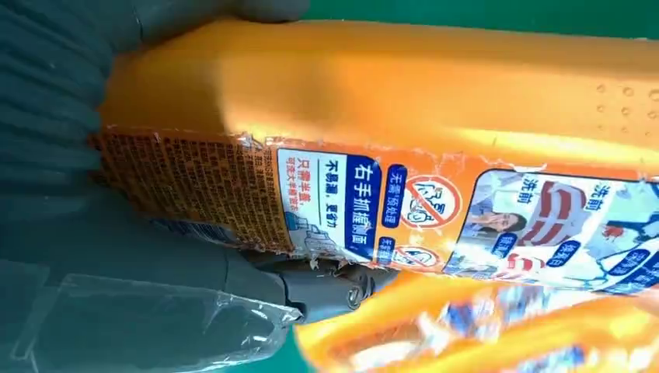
Prompt: Which of these is closer to the viewer: point x=456, y=294 or point x=556, y=338?
Response: Point x=456, y=294

Prompt: What's the z-distance of point x=583, y=347 from the camera?
Response: 10.3 inches

Prompt: distance camera point x=378, y=328
Response: 8.3 inches

Prompt: Where along the depth axis is point x=340, y=337, counting from the camera?
Response: 8.5 inches

Prompt: how far away is point x=556, y=338 from point x=630, y=346
Response: 2.1 inches

Prompt: Give an estimate of the distance between point x=605, y=314 and point x=340, y=337.
Response: 8.1 inches

